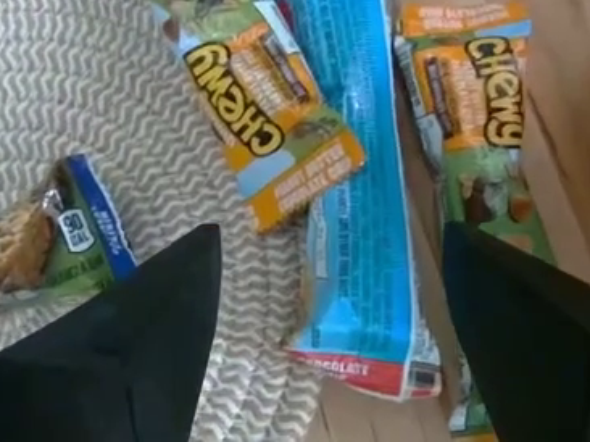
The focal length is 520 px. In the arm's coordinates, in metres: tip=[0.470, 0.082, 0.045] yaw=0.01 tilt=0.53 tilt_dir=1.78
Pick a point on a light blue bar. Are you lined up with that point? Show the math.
Light blue bar: pixel (366, 249)
Where the gripper would land: (340, 240)
Error right in the image ~ 0.007 m
Error up in the image ~ -0.003 m
Image right, in the arm's axes = (cos(yaw), sin(yaw)) = (cos(0.01), sin(0.01)) = (1.000, 0.010)
Image up, in the arm's axes = (-sin(yaw), cos(yaw)) = (-0.010, 1.000)
Move = error right * image right + error up * image up = 0.007 * (1.000, 0.010) + (-0.003) * (-0.010, 1.000) = (0.007, -0.003) m
Goal = tip + move = (0.470, 0.082) + (0.007, -0.003) = (0.477, 0.079) m
Length of the move = sqrt(0.007**2 + (-0.003)**2) = 0.008 m
Lined up (within 0.02 m)? 0.008 < 0.02, so yes
